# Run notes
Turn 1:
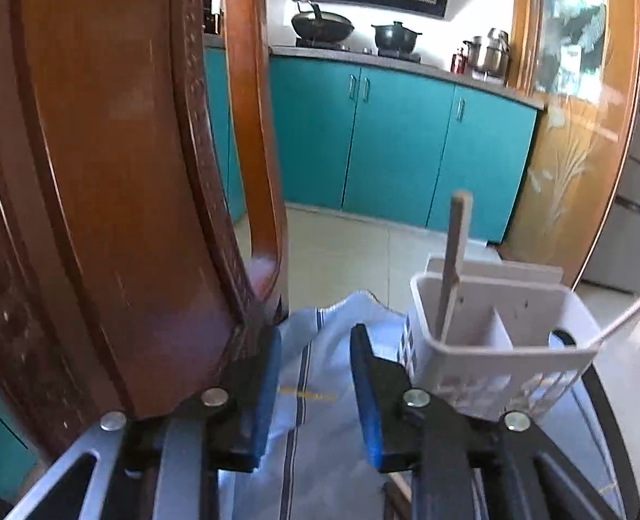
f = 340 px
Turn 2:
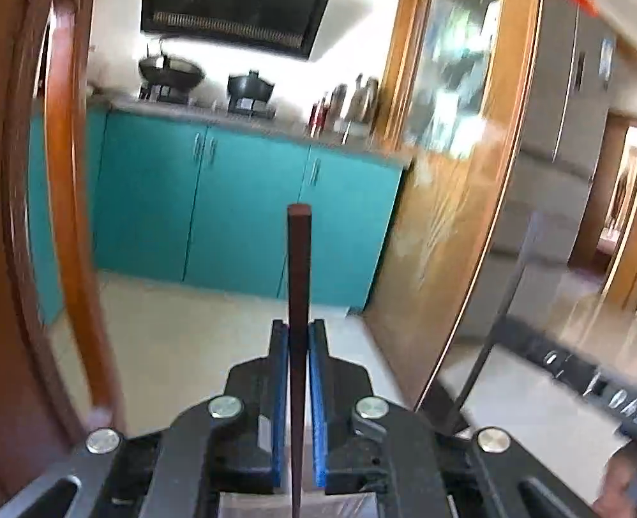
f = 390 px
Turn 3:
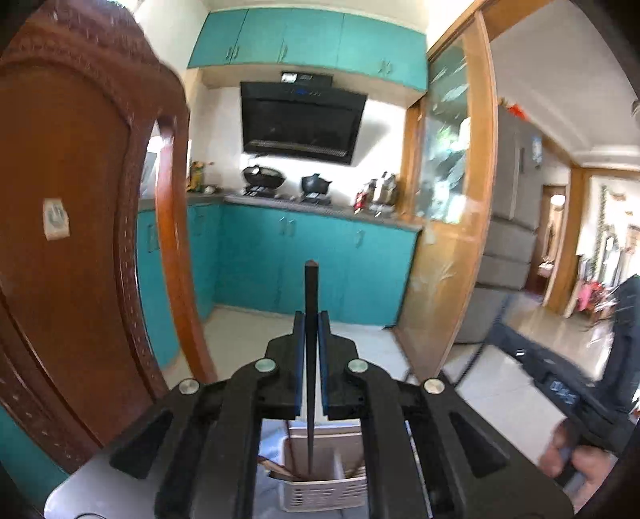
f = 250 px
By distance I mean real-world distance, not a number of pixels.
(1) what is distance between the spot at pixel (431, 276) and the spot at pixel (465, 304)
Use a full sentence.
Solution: The 3D distance between the spot at pixel (431, 276) and the spot at pixel (465, 304) comes to 37.8 centimeters.
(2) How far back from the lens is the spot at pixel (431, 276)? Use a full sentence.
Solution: The depth of the spot at pixel (431, 276) is 129.3 centimeters.
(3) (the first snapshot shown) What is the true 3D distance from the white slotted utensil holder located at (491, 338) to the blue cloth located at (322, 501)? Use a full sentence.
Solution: The segment joining the white slotted utensil holder located at (491, 338) and the blue cloth located at (322, 501) has a length of 17.3 centimeters.
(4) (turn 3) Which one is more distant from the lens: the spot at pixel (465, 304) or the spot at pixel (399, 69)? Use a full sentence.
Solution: Of the spot at pixel (465, 304) and the spot at pixel (399, 69), the more remote from the camera is the spot at pixel (399, 69).
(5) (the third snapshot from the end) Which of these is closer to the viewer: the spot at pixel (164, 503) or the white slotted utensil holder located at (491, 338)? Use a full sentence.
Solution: Looking at the spot at pixel (164, 503) and the white slotted utensil holder located at (491, 338), the camera sits closer to the spot at pixel (164, 503).
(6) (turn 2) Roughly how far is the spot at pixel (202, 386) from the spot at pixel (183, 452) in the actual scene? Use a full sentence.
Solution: The distance of the spot at pixel (202, 386) from the spot at pixel (183, 452) is about 122.3 centimeters.
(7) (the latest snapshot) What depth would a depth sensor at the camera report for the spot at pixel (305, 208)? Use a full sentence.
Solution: Along the camera's viewing axis, the spot at pixel (305, 208) is 149.5 centimeters out.
